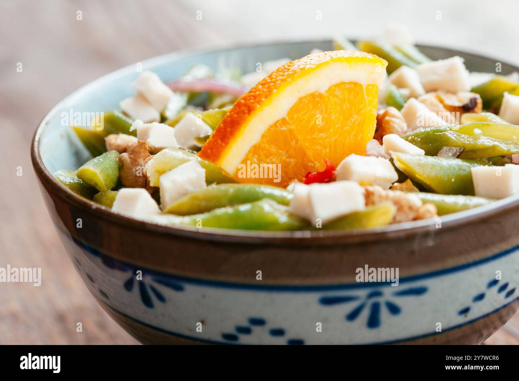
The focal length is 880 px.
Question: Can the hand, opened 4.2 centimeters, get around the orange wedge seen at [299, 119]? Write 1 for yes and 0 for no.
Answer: 1

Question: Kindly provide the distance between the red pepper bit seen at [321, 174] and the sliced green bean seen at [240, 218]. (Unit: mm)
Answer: 37

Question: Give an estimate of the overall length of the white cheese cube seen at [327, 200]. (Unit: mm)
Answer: 18

